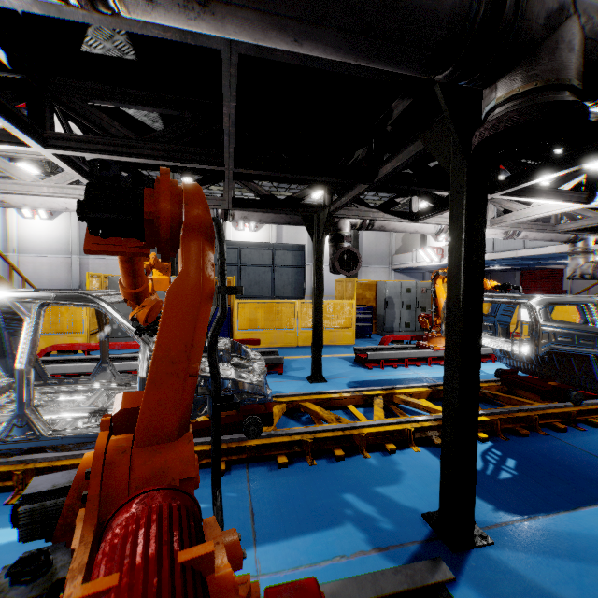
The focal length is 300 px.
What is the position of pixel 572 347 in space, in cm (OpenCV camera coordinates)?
(364, 64, 398)

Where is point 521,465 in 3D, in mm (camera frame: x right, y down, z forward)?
(2459, 1840, 3299)

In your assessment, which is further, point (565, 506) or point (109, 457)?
point (565, 506)

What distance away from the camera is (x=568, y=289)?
83.0 feet

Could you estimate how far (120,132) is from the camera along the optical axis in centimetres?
345

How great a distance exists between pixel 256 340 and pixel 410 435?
4.42 meters

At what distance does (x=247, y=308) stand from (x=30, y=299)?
6662mm

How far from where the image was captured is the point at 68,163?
382 centimetres

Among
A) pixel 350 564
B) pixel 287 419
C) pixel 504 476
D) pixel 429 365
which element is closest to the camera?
pixel 350 564

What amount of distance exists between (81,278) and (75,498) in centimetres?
2865

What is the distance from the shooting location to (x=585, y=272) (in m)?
7.89

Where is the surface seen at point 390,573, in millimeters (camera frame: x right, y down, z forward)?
(497, 1496, 1631)

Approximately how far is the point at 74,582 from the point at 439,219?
24.6 ft

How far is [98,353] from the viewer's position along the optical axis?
27.1 feet

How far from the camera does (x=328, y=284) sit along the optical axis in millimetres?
29031

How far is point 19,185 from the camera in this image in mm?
4910

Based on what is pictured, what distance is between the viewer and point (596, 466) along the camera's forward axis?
330 cm

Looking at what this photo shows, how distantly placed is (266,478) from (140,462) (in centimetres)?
222

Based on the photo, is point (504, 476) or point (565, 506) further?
point (504, 476)

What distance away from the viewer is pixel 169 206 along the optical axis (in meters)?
1.16

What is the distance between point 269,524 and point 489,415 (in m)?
3.28

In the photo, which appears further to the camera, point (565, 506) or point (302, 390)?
point (302, 390)

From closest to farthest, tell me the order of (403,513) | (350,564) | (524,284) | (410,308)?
(350,564) → (403,513) → (410,308) → (524,284)
